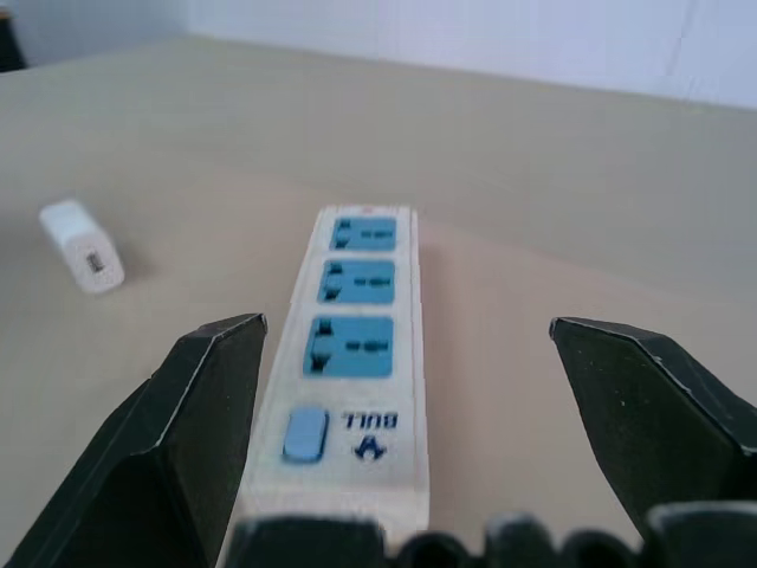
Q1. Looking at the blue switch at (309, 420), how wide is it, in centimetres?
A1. Somewhere near 1.2 centimetres.

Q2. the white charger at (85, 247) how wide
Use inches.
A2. Looks like 1.0 inches.

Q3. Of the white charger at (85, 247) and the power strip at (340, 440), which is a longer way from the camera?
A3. The white charger.

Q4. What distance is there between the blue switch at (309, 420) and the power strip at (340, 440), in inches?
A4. It comes to 0.5 inches.

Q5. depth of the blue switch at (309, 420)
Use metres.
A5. I'd say 0.155 metres.

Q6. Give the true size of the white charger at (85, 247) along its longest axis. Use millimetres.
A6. Best guess, 57 millimetres.

